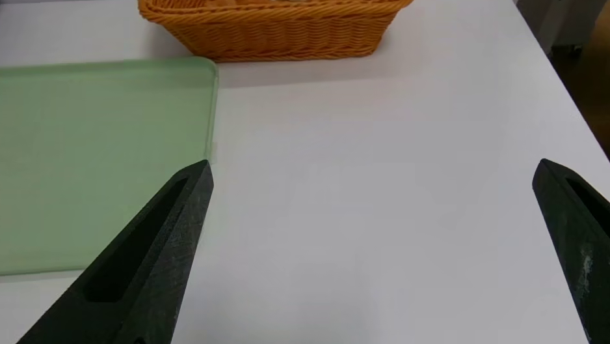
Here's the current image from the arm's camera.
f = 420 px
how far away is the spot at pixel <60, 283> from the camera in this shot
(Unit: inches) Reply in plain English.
Roughly 13.9 inches.
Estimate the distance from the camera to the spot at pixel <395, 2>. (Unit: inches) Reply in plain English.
Depth: 17.2 inches.
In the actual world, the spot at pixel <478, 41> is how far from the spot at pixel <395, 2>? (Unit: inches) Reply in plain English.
The distance is about 6.2 inches.
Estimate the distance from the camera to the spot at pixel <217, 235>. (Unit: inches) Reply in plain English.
Around 14.7 inches.
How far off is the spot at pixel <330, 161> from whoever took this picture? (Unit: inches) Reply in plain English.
16.4 inches, roughly.
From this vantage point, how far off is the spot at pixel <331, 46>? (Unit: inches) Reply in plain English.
About 19.7 inches from the camera.
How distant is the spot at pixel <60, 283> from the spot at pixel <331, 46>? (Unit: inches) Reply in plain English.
That's roughly 14.3 inches.
